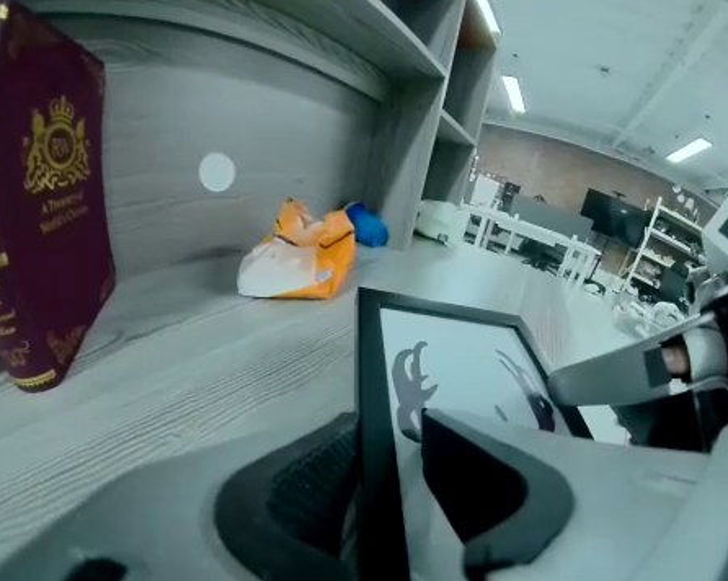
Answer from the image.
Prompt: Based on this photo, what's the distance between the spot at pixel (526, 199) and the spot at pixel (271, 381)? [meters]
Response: 2.663 m

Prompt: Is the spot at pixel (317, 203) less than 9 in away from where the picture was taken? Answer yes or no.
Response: No

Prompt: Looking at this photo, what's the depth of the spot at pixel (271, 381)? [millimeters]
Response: 153 mm

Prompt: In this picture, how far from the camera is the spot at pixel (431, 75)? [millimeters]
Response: 335 mm

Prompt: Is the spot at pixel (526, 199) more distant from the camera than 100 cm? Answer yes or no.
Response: Yes

